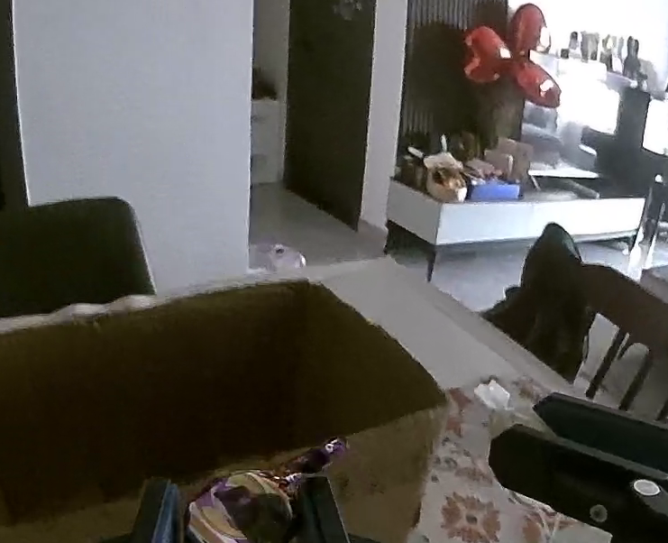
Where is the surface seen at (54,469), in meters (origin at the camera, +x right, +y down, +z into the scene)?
(-0.182, 0.128, 0.314)

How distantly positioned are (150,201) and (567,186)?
2625mm

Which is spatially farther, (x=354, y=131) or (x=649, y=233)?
(x=649, y=233)

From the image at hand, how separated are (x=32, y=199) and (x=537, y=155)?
106.93 inches

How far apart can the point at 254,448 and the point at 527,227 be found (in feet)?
8.647

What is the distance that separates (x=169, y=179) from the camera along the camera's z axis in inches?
54.76

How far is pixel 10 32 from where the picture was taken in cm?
102.2

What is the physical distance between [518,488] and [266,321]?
0.241 m

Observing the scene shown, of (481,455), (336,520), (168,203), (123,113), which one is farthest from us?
(168,203)

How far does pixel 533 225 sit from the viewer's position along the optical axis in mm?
2787

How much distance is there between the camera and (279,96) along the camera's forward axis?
363.0 centimetres

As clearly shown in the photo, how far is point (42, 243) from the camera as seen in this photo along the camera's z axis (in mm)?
607

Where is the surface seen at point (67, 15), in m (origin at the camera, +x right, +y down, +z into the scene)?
(-0.580, -0.619, 1.084)

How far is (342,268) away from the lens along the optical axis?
2.514ft

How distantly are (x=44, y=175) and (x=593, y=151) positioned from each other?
334.2cm

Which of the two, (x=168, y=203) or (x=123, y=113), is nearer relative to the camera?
(x=123, y=113)

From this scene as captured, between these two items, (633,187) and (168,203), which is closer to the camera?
(168,203)

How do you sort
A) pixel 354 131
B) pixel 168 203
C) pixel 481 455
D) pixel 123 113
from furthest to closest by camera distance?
1. pixel 354 131
2. pixel 168 203
3. pixel 123 113
4. pixel 481 455

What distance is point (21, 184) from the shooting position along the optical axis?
46.35 inches

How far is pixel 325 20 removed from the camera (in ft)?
10.186

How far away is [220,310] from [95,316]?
0.256 feet

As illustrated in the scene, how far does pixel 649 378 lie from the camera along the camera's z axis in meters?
0.667

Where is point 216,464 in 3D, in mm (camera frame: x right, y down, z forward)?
(-86, 144, 388)
